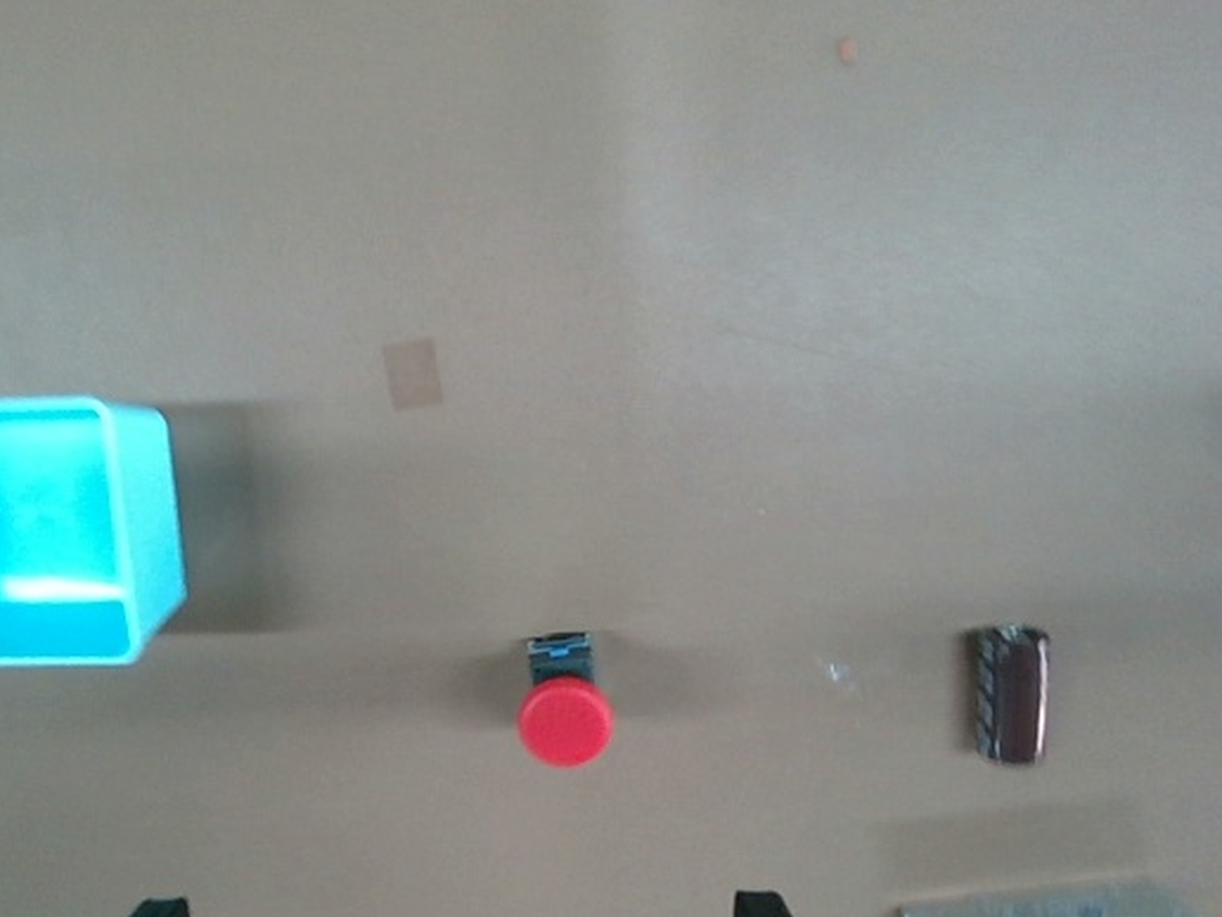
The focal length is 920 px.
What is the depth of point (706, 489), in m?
0.43
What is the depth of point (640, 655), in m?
0.45
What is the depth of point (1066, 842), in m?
0.46
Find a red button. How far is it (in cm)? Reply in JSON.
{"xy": [562, 714], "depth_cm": 37.4}
